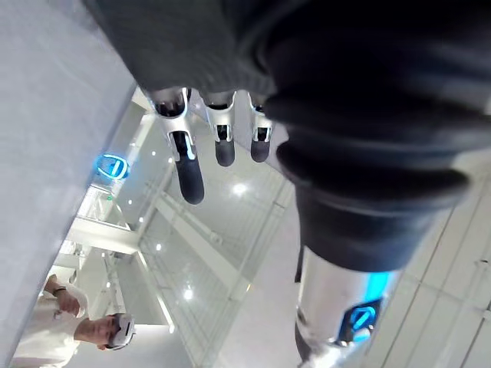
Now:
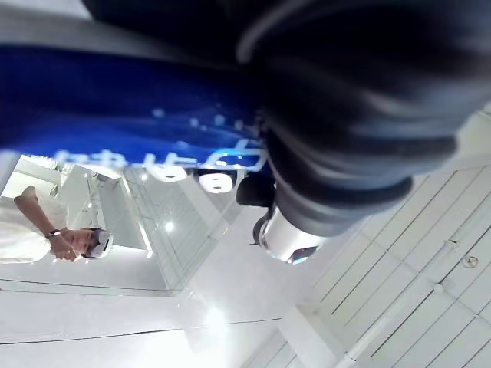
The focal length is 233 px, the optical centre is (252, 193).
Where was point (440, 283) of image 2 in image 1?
[488, 309]
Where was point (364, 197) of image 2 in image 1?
on the gripper
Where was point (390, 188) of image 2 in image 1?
on the gripper
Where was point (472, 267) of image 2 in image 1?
out of view
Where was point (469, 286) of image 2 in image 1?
out of view
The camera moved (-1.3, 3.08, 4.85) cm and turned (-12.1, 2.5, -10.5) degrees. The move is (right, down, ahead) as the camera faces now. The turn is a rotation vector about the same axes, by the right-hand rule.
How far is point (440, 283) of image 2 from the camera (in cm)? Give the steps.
In image 1: (488, 309)
Lens distortion: small
Corrected for the turn = (488, 309) rotated by (12.1, -2.5, 10.5) degrees = (431, 284)
Shift in x = 431 − 440 = -9 px, too small to triangulate
Estimated depth ≈ 173.3 cm
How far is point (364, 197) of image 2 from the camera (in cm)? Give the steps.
In image 1: it moves with the camera, so can't triangulate
Estimated depth ≈ 8.4 cm
